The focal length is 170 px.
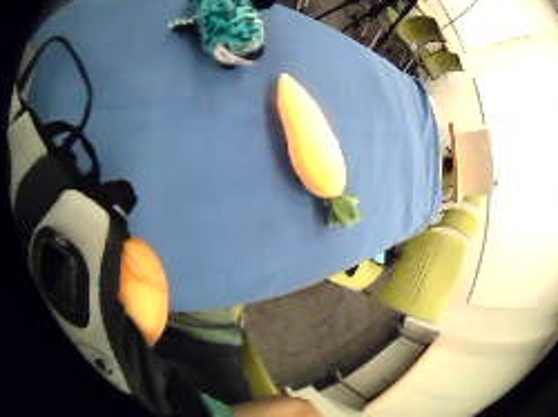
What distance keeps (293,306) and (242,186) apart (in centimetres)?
141.0

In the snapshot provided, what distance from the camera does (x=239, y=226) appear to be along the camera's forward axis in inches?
7.70

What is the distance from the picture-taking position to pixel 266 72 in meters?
0.173

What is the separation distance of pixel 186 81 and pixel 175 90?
1.6cm

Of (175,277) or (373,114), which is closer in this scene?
(175,277)

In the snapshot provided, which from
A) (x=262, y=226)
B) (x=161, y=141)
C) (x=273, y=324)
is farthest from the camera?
(x=273, y=324)

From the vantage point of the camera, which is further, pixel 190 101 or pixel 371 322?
pixel 371 322

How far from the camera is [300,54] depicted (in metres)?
0.183

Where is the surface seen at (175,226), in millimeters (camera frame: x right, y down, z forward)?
(-109, 22, 168)

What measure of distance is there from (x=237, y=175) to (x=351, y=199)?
0.498 ft

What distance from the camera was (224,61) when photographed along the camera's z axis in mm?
142

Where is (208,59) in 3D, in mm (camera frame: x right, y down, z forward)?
(-93, -168, 144)

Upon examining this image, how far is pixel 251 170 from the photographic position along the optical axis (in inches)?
7.50

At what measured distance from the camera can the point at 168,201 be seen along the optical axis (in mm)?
161

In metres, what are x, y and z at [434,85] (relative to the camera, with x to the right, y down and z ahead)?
(2.049, -1.586, 1.225)

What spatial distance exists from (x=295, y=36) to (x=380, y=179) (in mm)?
302

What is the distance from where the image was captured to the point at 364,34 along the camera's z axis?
2.953 feet

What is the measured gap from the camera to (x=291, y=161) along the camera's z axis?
0.207 m

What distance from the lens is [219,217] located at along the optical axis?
0.608 feet

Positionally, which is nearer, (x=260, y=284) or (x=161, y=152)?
(x=161, y=152)

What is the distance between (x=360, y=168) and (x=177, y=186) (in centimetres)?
26.8

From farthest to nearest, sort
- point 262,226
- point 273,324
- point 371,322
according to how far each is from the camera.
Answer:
1. point 371,322
2. point 273,324
3. point 262,226

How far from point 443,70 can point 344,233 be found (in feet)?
7.663
